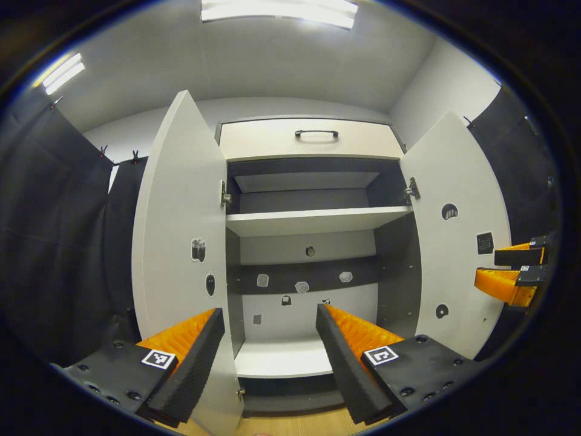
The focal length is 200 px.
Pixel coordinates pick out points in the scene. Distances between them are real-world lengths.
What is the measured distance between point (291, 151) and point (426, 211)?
29.9cm

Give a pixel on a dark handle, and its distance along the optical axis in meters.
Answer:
(316, 132), 0.365 meters

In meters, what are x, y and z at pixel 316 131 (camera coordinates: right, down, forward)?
(0.057, -0.200, 0.360)

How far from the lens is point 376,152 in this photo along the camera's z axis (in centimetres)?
37.3

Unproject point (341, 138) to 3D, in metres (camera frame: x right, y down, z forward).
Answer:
(0.111, -0.188, 0.366)

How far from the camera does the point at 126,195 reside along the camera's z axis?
65.2cm

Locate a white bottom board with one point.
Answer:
[282,357]

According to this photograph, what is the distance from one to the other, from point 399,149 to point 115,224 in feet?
3.577

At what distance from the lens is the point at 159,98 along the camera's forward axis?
1465mm

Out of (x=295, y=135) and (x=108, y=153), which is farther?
(x=108, y=153)

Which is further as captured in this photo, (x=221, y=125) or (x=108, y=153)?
(x=108, y=153)

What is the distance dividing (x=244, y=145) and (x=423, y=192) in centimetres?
37.2

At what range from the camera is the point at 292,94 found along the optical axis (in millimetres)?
1853

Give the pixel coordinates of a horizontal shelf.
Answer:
(315, 220)

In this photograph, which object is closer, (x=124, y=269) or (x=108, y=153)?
(x=124, y=269)

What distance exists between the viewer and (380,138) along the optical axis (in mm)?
384

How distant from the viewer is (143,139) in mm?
1405

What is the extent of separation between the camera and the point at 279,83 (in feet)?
5.502

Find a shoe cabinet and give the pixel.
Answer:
(311, 260)

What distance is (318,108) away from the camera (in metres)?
1.836

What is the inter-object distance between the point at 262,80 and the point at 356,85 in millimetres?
1067
